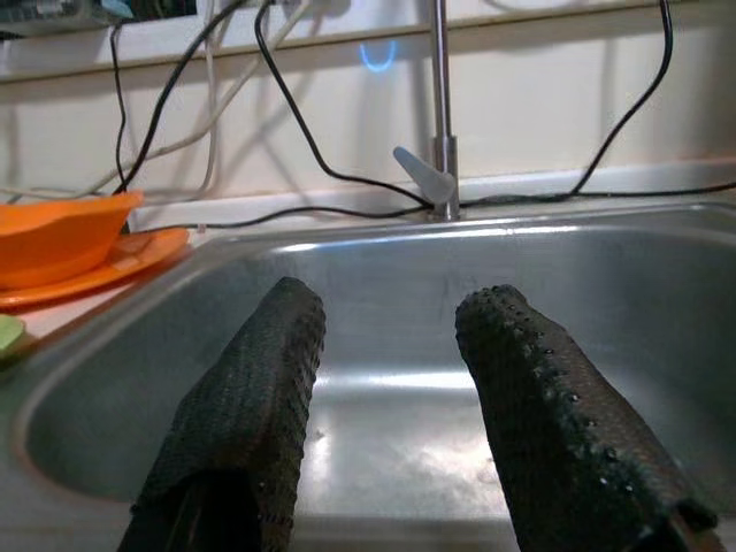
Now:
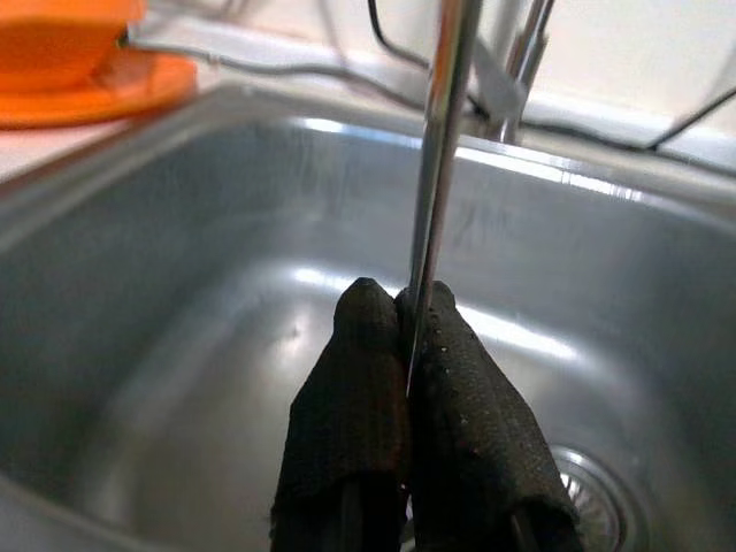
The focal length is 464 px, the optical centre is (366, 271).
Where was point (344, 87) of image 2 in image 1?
[312, 219]
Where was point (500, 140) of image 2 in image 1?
[449, 221]
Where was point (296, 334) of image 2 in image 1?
[320, 436]
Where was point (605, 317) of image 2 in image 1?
[595, 341]
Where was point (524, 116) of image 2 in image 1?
[461, 198]
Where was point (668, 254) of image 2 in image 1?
[619, 266]
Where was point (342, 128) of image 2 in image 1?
[316, 245]
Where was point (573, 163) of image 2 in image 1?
[512, 220]
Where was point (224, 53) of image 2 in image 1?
[209, 221]
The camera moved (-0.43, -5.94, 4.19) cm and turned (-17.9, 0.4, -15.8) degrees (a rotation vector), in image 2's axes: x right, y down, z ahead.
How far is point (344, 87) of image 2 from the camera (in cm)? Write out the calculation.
Same point in image 1: (312, 219)
Lens distortion: small
Without the rotation = (312, 219) rotated by (17.9, -0.4, 15.8) degrees = (342, 48)
Parallax in y = 48 − 87 = -39 px
Pixels from centre = 48 − 271 = -223 px
Depth = (focal length × move down − pixels from centre × move ahead) / parallax = (464 × (-5.94) − (-223) × 4.19) / (-39) = (-2756.16 − (-934.37)) / (-39) = -1821.79 / (-39) = 46.7 cm
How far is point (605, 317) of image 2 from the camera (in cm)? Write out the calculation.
Same point in image 1: (595, 341)
Lens distortion: small
Without the rotation = (595, 341) rotated by (17.9, -0.4, 15.8) degrees = (579, 255)
Parallax in y = 255 − 317 = -62 px
Pixels from centre = 255 − 271 = -16 px
Depth = (focal length × move down − pixels from centre × move ahead) / parallax = (464 × (-5.94) − (-16) × 4.19) / (-62) = (-2756.16 − (-67.04)) / (-62) = -2689.12 / (-62) = 43.4 cm
